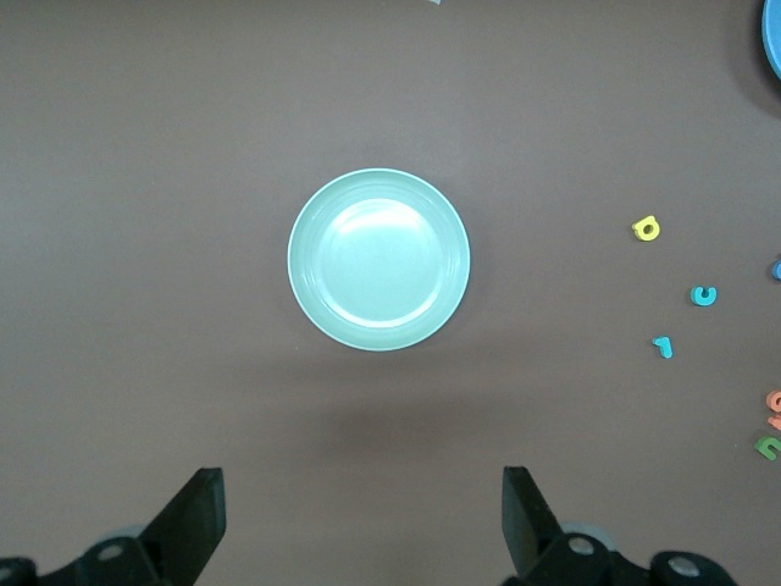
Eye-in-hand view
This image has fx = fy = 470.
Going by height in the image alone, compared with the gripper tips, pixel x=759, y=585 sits lower.
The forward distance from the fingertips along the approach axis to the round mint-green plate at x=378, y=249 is 373 mm.
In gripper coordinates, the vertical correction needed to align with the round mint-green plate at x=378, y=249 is 84 mm up.
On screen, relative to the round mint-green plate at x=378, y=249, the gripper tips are lower.
